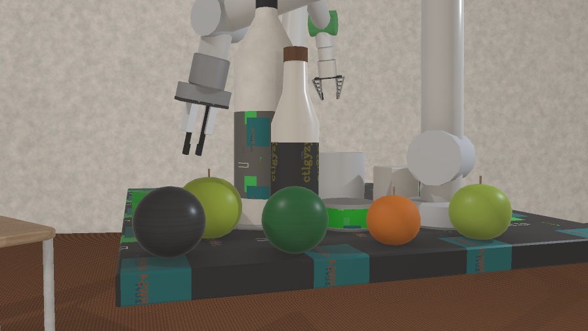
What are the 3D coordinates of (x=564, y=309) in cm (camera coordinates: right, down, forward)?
(117.6, 62.7, 211.1)

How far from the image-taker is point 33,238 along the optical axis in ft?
4.561

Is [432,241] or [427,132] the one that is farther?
[427,132]

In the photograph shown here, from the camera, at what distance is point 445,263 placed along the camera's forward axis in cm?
53.0

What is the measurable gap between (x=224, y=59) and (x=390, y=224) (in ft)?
1.686

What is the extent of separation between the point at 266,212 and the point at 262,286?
0.237 ft

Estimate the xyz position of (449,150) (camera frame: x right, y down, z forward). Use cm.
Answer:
(20.5, -1.9, 63.7)

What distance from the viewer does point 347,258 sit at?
0.493 m

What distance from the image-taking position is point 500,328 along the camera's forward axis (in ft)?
6.207

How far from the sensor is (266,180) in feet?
2.075

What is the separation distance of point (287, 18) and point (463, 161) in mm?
643

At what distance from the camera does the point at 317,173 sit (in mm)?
597

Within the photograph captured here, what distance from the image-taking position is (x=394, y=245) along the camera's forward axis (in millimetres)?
546

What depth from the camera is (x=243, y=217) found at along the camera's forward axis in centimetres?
64.5

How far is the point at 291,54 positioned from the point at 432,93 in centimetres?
20.7

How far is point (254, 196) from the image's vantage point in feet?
2.085

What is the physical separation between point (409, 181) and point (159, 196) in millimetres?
466

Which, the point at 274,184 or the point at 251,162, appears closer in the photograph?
the point at 274,184

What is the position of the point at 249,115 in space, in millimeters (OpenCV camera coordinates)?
(-59, -65, 633)

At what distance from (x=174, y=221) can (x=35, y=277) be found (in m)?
2.484

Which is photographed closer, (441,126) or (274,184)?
(274,184)
